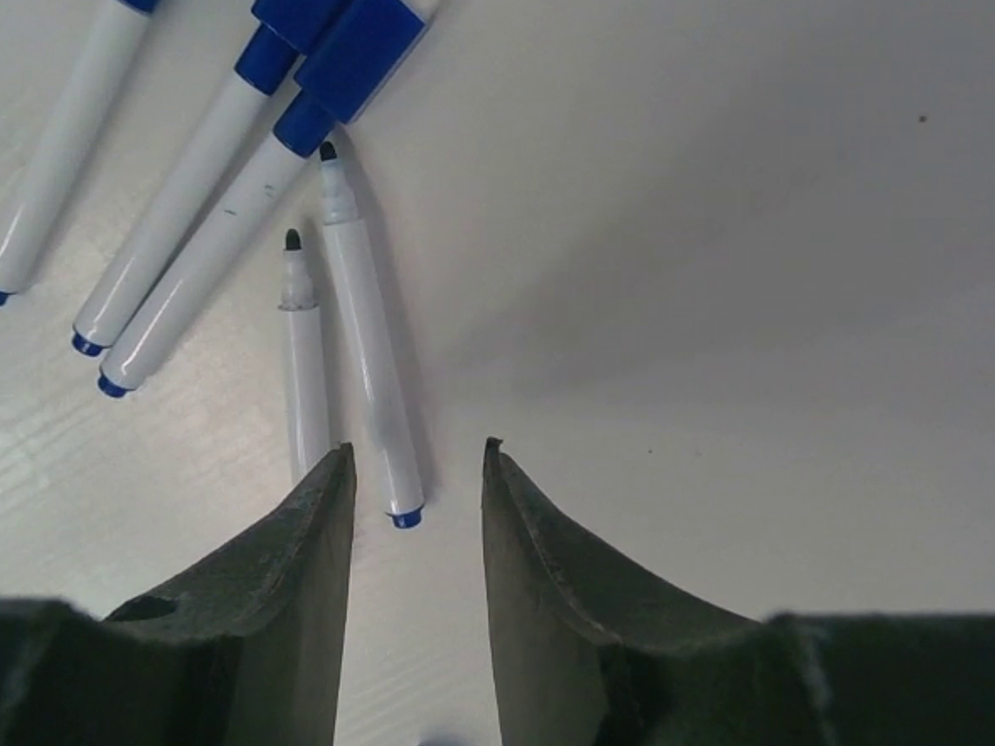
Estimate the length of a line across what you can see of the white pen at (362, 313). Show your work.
Physical size ~ 8.8 cm
Edges: (324, 144), (410, 525)
Size in pixels = sqrt((410 - 324)**2 + (525 - 144)**2) = 391 px
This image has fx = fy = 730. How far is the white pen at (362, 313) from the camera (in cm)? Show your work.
Depth = focal length * physical size / size in pixels = 730 * 8.8 / 391 = 16.4 cm
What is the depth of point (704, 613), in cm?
7.1
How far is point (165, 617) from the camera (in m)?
0.068
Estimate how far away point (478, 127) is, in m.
0.143
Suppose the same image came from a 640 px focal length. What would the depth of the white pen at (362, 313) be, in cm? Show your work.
Depth = focal length * physical size / size in pixels = 640 * 8.8 / 391 = 14.4 cm
